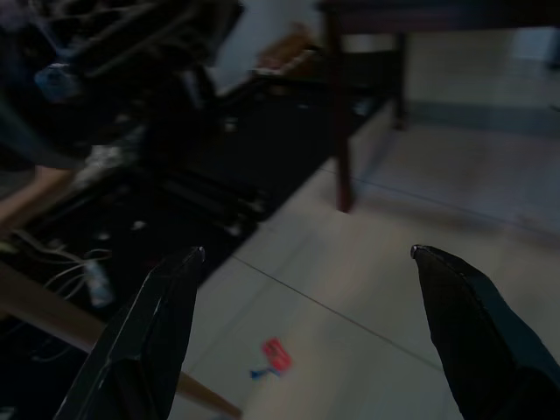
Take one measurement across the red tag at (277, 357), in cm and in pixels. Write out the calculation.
Physical span ≈ 8.4 cm
Edges: (266, 341), (286, 370)
Span in pixels = sqrt((286 - 266)^2 + (370 - 341)^2) = 35 px
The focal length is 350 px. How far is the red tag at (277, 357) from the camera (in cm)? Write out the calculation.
Distance = focal length * physical span / span in pixels = 350 * 8.4 / 35 = 84.0 cm
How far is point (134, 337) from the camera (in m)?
0.069
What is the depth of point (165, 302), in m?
0.079
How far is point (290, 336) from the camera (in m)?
0.889
